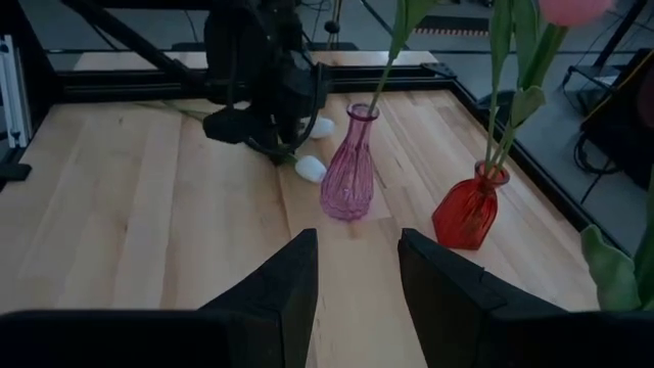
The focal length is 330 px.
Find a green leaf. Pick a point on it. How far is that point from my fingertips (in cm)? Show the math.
Where the fingertips would meet: at (362, 241), depth ≈ 10.9 cm
Green leaf: at (527, 98), depth ≈ 22.1 cm
Ahead = object depth − fingertip depth = 22.1 − 10.9 = 11.2 cm
Right of the fingertips ≈ 12.2 cm
Down from the fingertips ≈ -7.7 cm
Total distance = √(ahead² + right² + down²) = √(11.2² + 12.2² + (-7.7)²) = 18.3 cm
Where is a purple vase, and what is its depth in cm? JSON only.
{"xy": [345, 187], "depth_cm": 39.0}
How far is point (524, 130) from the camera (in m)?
2.172
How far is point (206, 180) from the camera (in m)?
0.439
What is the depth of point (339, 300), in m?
0.340
